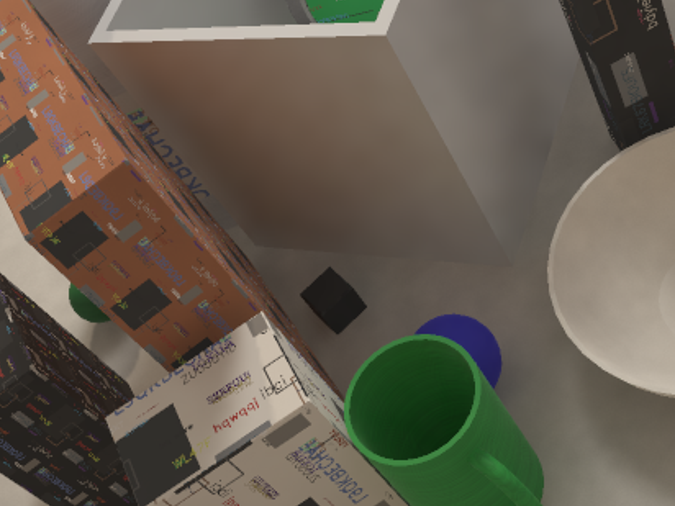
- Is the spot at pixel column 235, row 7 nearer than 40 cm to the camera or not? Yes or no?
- No.
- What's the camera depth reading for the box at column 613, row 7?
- 65.8 cm.
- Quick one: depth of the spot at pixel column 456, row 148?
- 68.4 cm.
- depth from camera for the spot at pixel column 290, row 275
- 84.0 cm.
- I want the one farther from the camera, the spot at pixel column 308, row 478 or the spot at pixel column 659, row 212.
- The spot at pixel column 659, row 212.
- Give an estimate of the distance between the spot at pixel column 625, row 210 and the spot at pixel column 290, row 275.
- 24.0 cm.
